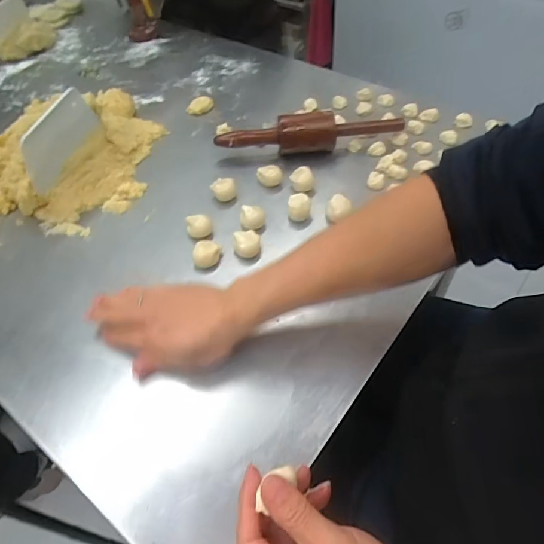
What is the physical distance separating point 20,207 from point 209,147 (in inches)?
12.23

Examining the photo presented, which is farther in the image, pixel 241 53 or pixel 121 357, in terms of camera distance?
pixel 241 53

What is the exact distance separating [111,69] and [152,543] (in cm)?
95.0

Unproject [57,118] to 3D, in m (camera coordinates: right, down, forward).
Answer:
(-0.297, -0.213, 0.594)

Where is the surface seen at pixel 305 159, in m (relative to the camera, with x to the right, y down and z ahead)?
(0.056, -0.186, 0.712)

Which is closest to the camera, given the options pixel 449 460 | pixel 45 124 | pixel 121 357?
pixel 449 460

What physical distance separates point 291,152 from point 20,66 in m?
0.753

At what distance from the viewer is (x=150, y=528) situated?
376 millimetres

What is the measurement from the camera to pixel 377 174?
645mm

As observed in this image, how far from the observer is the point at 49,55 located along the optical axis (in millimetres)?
1037

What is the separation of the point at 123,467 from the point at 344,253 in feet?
0.959

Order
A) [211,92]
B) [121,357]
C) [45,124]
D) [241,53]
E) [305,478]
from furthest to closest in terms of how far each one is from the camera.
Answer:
[241,53] > [211,92] > [45,124] > [121,357] > [305,478]

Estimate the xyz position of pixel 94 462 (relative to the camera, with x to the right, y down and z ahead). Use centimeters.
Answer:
(-17.2, 18.4, 41.4)

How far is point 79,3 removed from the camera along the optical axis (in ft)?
4.112

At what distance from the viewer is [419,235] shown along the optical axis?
1.261 ft

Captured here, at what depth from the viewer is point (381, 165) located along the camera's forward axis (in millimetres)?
669

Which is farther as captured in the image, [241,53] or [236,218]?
[241,53]

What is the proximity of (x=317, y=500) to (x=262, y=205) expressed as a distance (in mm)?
413

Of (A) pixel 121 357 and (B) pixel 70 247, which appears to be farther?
(B) pixel 70 247

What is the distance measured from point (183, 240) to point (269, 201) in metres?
0.141

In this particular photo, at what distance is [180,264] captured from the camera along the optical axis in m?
0.575

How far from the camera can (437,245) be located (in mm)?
387

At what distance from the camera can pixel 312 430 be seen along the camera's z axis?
0.422 meters
